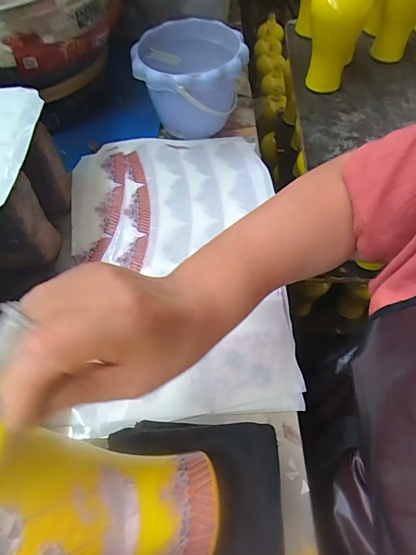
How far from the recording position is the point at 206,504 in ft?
0.754

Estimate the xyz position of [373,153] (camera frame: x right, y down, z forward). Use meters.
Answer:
(0.133, -0.099, 0.301)

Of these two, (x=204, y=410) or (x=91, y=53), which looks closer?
(x=204, y=410)

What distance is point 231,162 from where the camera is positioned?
546mm

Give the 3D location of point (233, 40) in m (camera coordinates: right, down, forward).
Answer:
(0.035, -0.335, 0.538)

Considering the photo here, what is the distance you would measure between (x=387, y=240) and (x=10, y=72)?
0.478 m

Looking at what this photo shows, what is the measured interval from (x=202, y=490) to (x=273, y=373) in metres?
0.170

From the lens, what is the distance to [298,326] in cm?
103.5

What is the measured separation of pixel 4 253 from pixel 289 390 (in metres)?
0.358

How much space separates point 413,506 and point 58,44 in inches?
22.23

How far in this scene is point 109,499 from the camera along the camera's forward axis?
0.698ft

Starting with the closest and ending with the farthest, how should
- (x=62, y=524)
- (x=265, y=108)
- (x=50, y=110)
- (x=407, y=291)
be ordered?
(x=62, y=524)
(x=407, y=291)
(x=50, y=110)
(x=265, y=108)

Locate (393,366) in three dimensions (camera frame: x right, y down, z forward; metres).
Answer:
(0.120, 0.058, 0.237)

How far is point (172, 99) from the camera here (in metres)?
0.511

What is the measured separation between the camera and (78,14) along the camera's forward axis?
45.2 cm

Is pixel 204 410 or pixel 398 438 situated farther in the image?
pixel 204 410

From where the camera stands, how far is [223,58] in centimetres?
56.7

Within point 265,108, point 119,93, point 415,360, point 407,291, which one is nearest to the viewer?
point 415,360

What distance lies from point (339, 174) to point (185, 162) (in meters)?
0.282

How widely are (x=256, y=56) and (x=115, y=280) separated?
1811mm

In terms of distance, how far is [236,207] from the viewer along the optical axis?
0.511 meters

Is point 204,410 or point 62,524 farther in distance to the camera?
point 204,410

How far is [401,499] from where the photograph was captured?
0.710 ft
